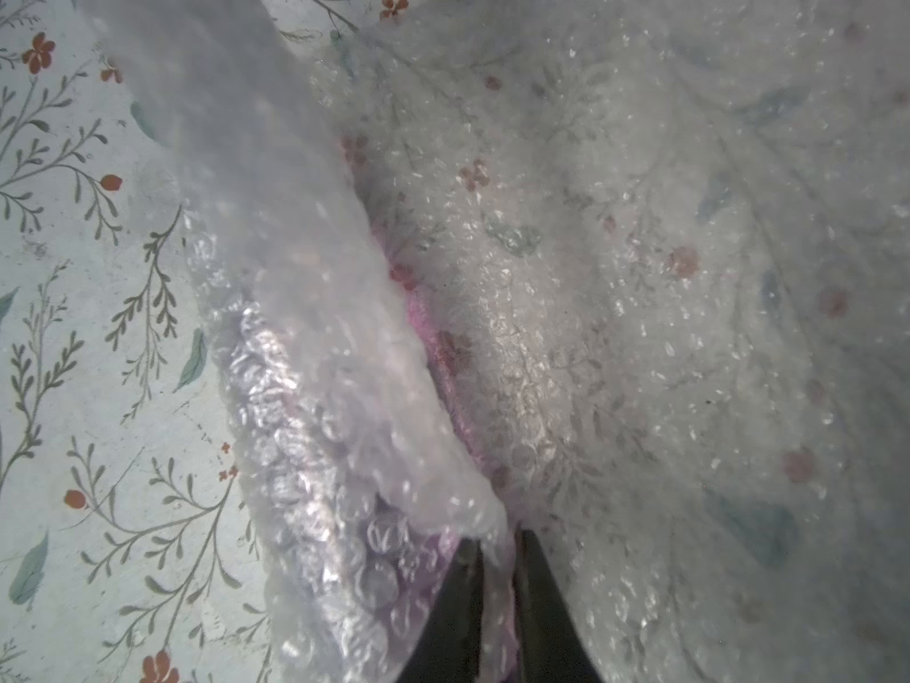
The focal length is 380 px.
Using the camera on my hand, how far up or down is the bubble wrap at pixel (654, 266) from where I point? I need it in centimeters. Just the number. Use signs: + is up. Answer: +4.4
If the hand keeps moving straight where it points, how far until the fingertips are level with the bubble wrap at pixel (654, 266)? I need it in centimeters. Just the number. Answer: 7.9
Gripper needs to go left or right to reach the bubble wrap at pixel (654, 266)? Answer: right
